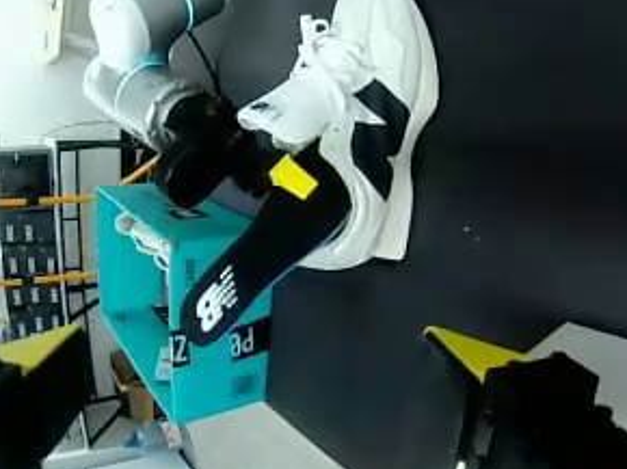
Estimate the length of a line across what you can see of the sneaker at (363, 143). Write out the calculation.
True size ~ 23.5 cm
Endpoints: (308, 19), (406, 240)
Size in the image = sqrt((406 - 308)**2 + (240 - 19)**2) = 242 px
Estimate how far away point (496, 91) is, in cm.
33.9
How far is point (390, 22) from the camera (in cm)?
38.5
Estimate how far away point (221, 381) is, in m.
0.610
